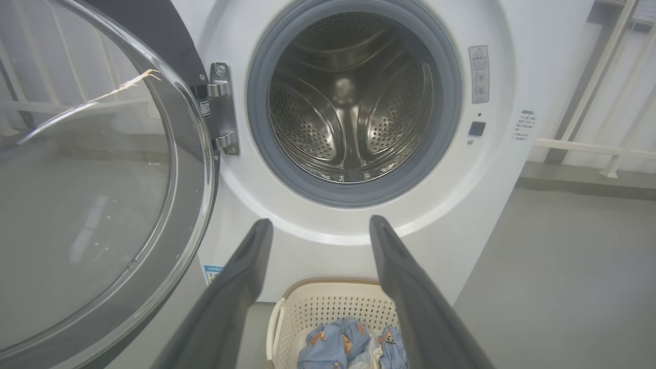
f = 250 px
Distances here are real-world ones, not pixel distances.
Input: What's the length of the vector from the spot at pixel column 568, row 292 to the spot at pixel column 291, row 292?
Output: About 82.3 centimetres apart.
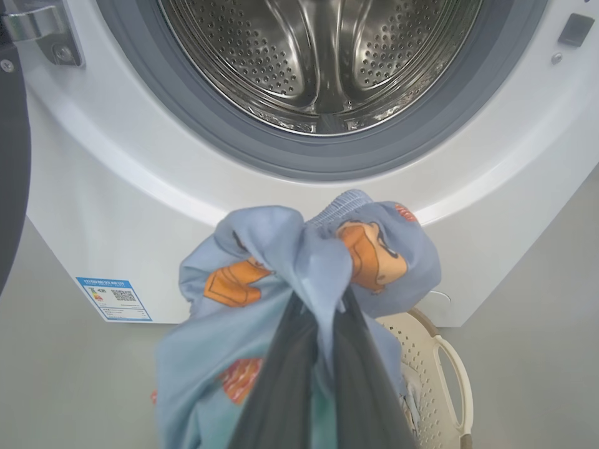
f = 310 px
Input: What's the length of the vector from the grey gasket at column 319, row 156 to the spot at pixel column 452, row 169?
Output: About 14.2 centimetres apart.
